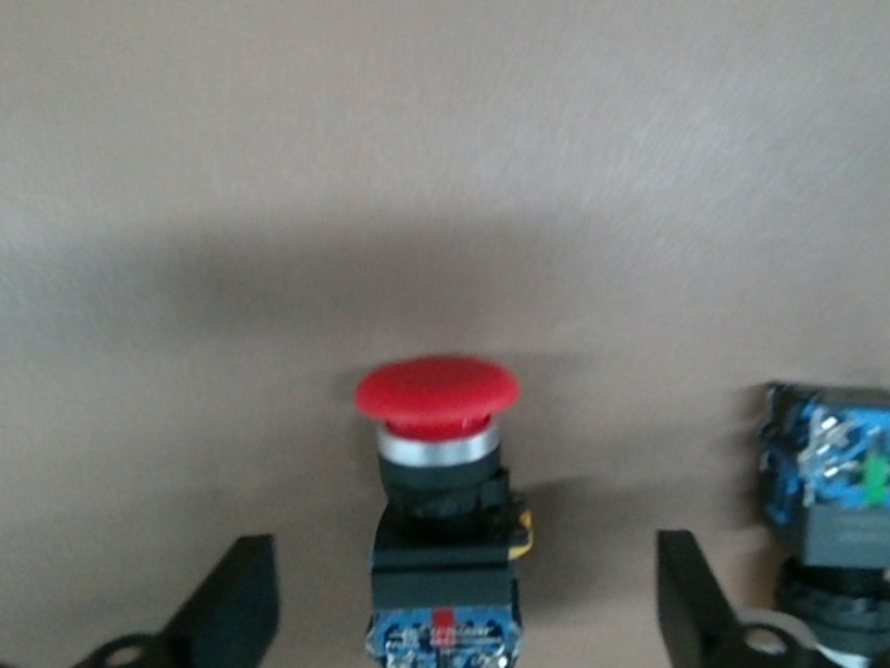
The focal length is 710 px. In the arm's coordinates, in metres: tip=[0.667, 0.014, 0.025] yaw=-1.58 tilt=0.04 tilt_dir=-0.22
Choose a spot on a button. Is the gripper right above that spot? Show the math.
Button: at (439, 533)
Going straight down, the gripper lands at: (465, 551)
Offset right in the picture: about -0.006 m
Offset up in the picture: about 0.003 m
Picture right, in the arm's axes = (cos(yaw), sin(yaw)) = (cos(-1.58), sin(-1.58)) = (-0.009, -1.000)
Picture up, in the arm's axes = (-sin(yaw), cos(yaw)) = (1.000, -0.009)
Move = offset right * picture right + offset up * picture up = -0.006 * (-0.009, -1.000) + 0.003 * (1.000, -0.009) = (0.003, 0.006) m
Goal = tip + move = (0.667, 0.014) + (0.003, 0.006) = (0.670, 0.020) m
Length of the move = sqrt(0.003^2 + 0.006^2) = 0.007 m
Lined up (within 0.02 m)? 0.007 < 0.02, so yes
